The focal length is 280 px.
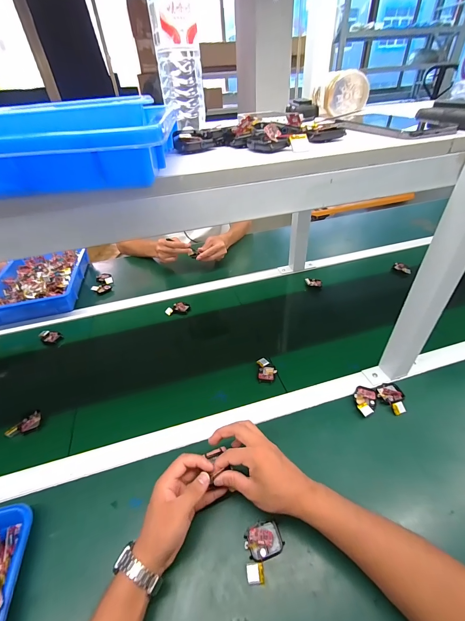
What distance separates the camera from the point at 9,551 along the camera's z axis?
1.169 feet

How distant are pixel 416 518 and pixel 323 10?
85.3 cm

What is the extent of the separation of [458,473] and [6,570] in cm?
62.9

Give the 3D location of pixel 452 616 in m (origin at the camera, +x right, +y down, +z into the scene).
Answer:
(0.215, 0.299, 0.271)

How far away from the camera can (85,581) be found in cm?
35.5

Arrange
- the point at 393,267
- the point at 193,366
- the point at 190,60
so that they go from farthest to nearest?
1. the point at 193,366
2. the point at 393,267
3. the point at 190,60

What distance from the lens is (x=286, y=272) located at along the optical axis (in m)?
0.86

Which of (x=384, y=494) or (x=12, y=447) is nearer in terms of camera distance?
(x=384, y=494)

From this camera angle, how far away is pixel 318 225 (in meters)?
1.10

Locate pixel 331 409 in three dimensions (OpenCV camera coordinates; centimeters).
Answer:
(18.2, 18.2, 50.9)

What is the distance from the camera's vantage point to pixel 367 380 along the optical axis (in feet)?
1.80

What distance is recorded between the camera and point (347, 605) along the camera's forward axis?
324 millimetres

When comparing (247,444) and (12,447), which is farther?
(12,447)

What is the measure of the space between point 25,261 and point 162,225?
33.70 inches

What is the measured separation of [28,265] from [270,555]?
100.7 cm

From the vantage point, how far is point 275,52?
1958 millimetres

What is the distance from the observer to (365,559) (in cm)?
31.1

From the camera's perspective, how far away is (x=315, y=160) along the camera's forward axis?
0.30 metres

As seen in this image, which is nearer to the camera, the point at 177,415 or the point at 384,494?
the point at 384,494

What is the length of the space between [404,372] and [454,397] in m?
0.09

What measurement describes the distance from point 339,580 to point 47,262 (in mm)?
1106

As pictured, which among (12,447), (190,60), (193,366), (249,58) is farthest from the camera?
(249,58)

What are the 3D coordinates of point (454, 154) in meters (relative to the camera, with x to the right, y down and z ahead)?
(0.256, -0.180, 0.321)
